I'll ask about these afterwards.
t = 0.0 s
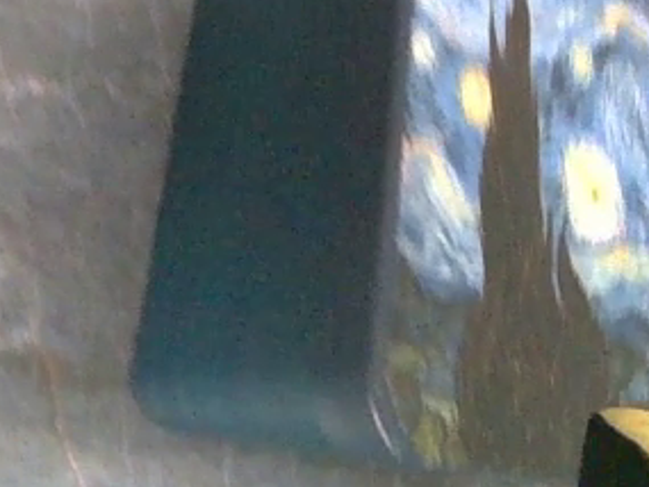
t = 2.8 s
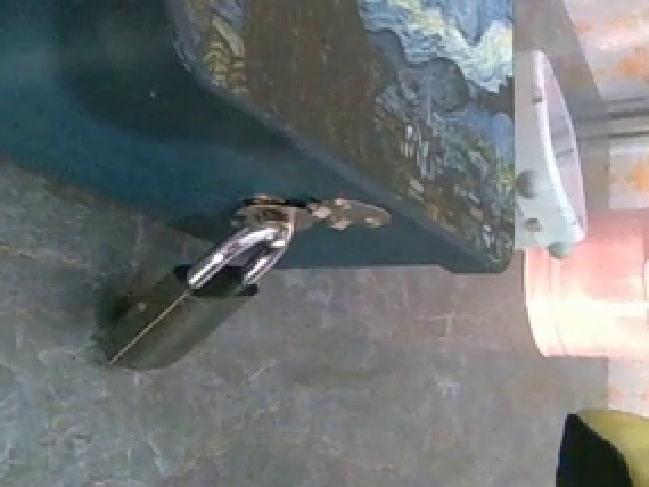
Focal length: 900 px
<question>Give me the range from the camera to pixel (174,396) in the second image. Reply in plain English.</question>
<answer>0.245 m.</answer>
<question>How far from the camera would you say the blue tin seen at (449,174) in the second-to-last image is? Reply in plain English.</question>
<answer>0.160 m, roughly.</answer>
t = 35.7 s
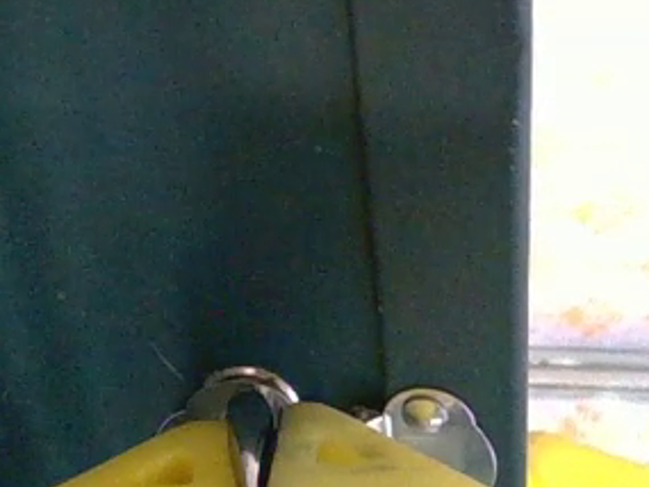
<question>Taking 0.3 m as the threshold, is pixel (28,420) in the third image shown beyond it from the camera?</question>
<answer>No.</answer>
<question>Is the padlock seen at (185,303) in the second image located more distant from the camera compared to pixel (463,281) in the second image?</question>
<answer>No.</answer>
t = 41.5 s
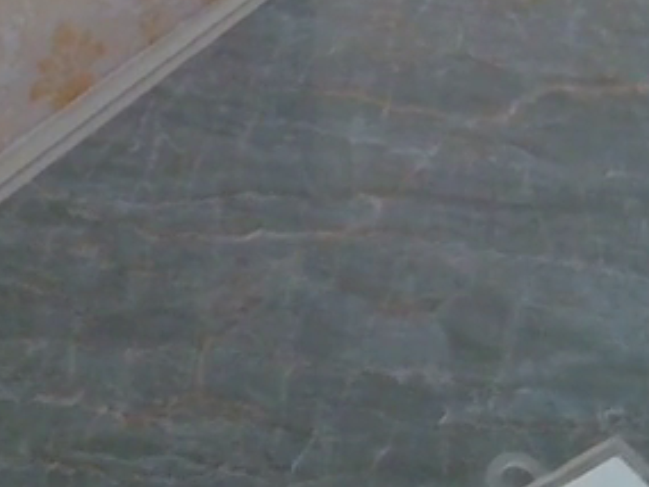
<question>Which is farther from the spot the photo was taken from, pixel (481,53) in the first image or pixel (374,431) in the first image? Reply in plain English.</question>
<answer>Pixel (481,53) in the first image is more distant.</answer>
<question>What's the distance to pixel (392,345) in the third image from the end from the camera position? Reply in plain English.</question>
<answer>Depth: 0.377 m.</answer>
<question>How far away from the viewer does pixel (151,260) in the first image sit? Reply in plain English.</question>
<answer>Pixel (151,260) in the first image sits about 0.203 m away.</answer>
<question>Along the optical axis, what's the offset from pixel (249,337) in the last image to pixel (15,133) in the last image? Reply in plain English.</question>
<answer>Pixel (15,133) in the last image sits 0.160 m further back.</answer>
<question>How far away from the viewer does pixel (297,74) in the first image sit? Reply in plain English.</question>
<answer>The depth is 0.177 m.</answer>
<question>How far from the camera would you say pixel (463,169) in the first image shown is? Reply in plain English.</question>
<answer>Its depth is about 0.163 m.</answer>
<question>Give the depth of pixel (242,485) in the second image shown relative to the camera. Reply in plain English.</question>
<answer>It's about 0.274 m away.</answer>
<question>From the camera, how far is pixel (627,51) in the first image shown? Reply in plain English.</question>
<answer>Approximately 0.212 m.</answer>
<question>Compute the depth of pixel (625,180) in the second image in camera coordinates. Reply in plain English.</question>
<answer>Somewhere near 0.892 m.</answer>
